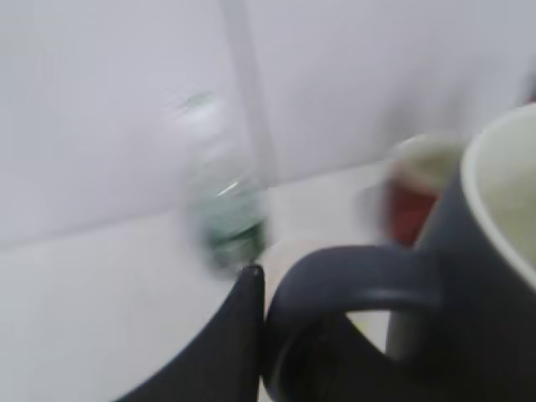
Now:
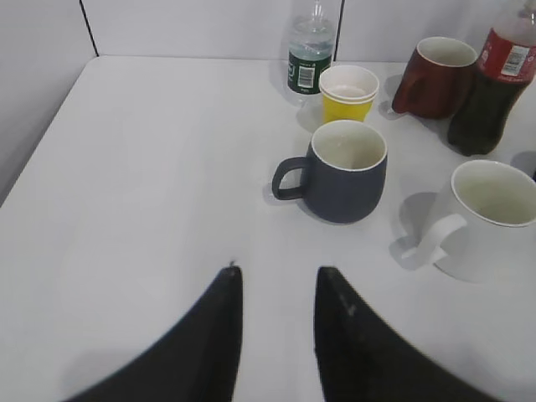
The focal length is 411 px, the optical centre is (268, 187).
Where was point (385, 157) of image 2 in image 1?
out of view
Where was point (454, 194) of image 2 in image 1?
out of view
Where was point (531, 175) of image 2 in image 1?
out of view
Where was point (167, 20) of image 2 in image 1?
out of view
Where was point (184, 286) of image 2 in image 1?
out of view
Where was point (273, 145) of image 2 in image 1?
out of view
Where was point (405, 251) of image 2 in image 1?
out of view
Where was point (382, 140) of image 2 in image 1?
out of view
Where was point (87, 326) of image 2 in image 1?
out of view
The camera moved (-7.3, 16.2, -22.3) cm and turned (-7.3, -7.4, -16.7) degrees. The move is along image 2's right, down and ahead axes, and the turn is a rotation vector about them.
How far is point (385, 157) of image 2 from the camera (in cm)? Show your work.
In image 1: out of view, so can't triangulate
Depth by eye ≈ 40.2 cm
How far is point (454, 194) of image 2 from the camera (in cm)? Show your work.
In image 1: out of view, so can't triangulate
Depth by eye ≈ 35.5 cm
